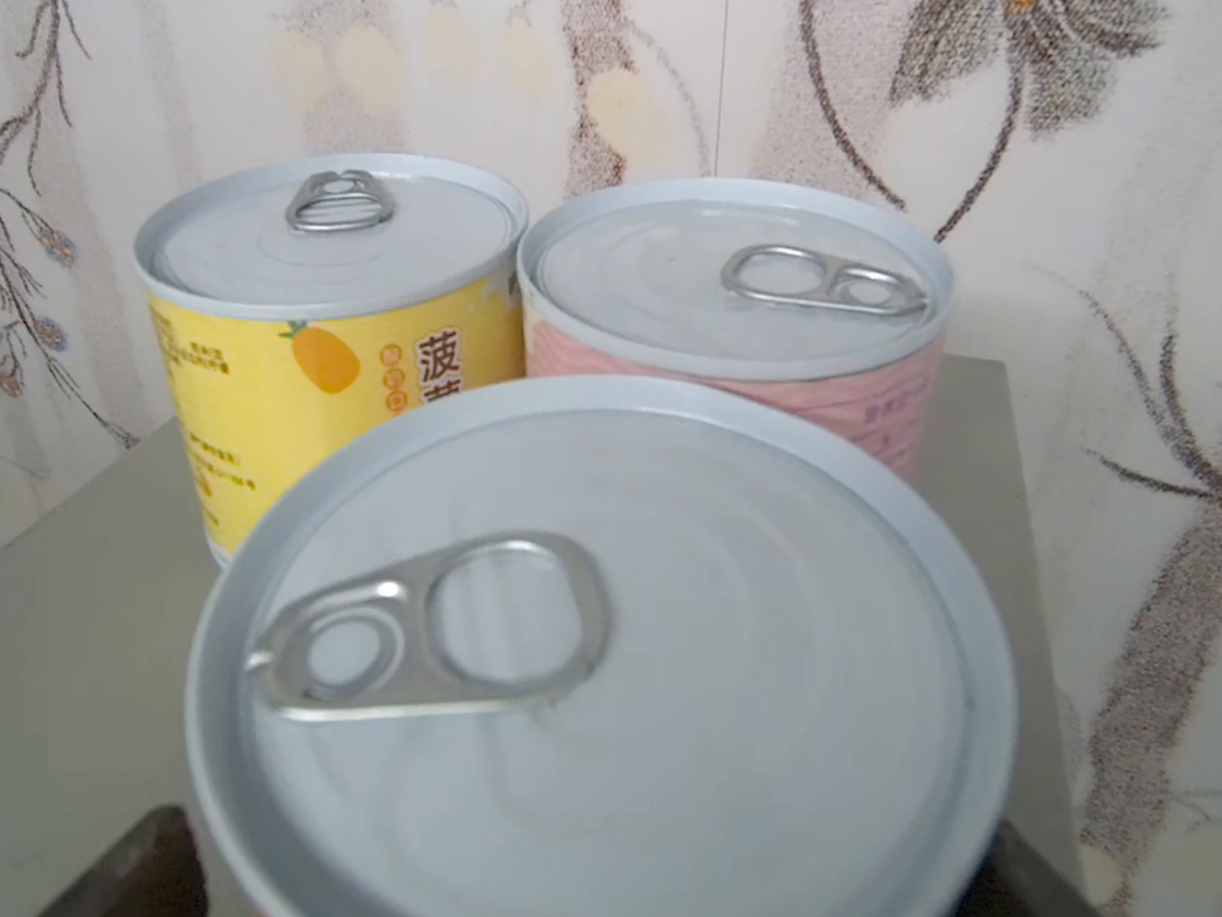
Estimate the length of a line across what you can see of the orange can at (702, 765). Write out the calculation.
True span ≈ 6.6 cm
Edges: (188, 765), (1016, 765)
Span in the image = 1016 - 188 = 828 px
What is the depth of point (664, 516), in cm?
9.4
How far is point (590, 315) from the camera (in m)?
0.14
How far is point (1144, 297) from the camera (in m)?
0.31
